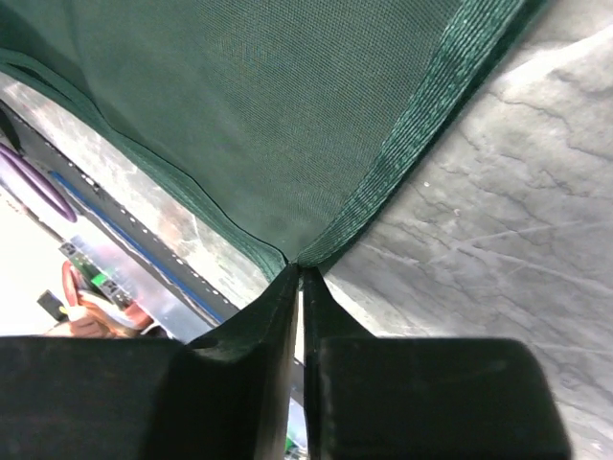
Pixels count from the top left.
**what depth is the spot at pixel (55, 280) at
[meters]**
Roughly 2.222 meters from the viewpoint.

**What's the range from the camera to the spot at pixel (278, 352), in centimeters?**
Estimated at 9.3 centimeters.

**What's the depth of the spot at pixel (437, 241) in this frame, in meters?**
Approximately 0.105 meters.

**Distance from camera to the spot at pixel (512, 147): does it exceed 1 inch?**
Yes

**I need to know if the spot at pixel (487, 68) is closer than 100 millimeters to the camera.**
Yes

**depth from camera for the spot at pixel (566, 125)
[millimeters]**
About 65 millimeters.

